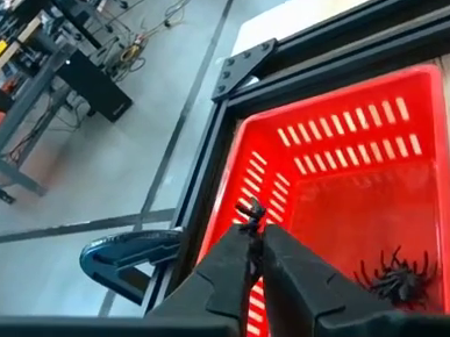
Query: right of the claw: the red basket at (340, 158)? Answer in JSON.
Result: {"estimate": true}
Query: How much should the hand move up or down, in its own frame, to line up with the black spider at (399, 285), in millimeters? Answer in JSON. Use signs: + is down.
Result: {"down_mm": 54}
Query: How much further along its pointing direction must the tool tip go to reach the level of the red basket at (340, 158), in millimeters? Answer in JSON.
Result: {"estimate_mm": 129}
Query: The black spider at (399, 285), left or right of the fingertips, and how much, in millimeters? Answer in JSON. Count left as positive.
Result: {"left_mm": -74}
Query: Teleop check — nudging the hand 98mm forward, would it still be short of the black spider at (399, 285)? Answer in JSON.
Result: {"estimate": false}
